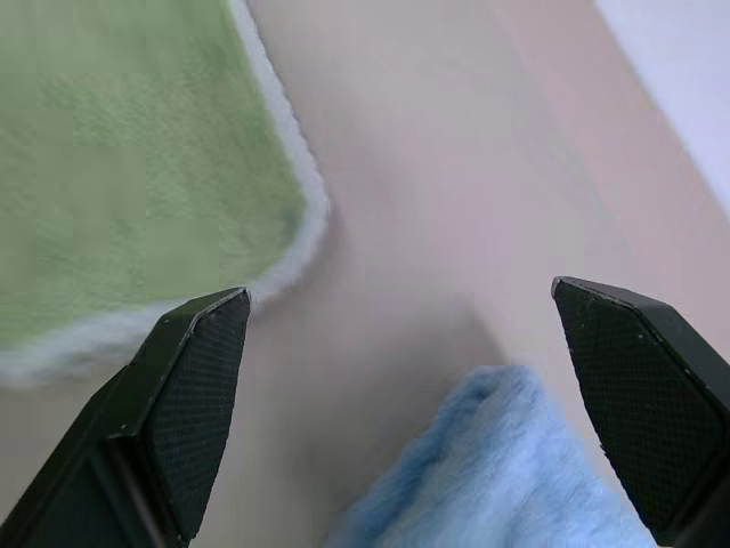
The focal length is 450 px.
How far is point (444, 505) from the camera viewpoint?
123 millimetres

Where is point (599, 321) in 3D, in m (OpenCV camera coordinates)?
(0.045, 0.009, 0.084)

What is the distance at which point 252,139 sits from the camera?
6.81 inches

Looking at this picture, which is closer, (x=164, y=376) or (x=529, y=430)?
(x=164, y=376)

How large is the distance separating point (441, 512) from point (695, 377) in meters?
0.083

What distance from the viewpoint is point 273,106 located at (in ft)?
0.611

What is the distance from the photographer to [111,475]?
0.183 ft

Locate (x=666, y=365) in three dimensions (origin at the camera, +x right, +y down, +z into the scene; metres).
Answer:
(0.045, 0.013, 0.065)

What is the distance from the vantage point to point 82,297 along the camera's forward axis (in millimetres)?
128

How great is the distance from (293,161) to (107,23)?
0.084 m

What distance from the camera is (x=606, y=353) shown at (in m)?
0.082

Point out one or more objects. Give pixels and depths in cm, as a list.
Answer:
- smaller light blue towel (502, 480): 13.3 cm

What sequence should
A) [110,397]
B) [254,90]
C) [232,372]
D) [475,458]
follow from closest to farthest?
[110,397], [232,372], [475,458], [254,90]

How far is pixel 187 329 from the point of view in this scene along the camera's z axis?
73 millimetres

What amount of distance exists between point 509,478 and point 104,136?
17.0 cm

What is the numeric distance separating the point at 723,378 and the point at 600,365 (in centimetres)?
2.3

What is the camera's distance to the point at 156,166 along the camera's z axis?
0.155 m

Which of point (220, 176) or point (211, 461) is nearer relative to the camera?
point (211, 461)
